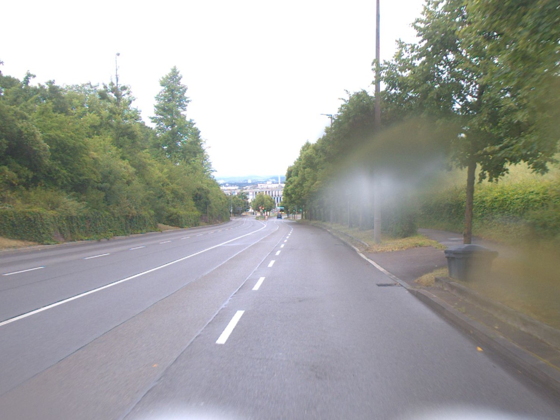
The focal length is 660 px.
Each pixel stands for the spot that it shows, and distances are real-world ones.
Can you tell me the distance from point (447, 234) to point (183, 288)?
18352mm

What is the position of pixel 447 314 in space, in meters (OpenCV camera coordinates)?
(2.64, 1.56, 10.17)

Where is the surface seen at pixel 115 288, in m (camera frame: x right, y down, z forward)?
(-3.42, 1.57, 13.96)

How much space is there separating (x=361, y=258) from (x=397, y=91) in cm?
939

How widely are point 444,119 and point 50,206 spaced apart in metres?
22.3

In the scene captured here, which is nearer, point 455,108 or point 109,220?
point 455,108

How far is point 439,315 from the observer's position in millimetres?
10175

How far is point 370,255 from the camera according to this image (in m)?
24.7

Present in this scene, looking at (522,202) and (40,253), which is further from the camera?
(40,253)

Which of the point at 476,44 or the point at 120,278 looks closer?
the point at 476,44

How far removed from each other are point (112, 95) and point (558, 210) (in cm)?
5151

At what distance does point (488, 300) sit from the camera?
31.5 feet

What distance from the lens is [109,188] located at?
3954 centimetres

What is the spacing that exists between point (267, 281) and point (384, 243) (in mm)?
12662

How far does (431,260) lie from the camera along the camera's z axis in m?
19.4

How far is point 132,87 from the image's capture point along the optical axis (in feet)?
184

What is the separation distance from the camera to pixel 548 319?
7.77 meters

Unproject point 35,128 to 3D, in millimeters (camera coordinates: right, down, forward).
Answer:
(-11301, -3590, 31208)

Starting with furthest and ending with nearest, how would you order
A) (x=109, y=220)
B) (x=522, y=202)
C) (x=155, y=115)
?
(x=155, y=115), (x=109, y=220), (x=522, y=202)

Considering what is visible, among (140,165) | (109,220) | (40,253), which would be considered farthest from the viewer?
(140,165)

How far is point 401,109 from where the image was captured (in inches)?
589

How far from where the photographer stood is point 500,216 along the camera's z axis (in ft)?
82.8

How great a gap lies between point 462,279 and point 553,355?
5.75m
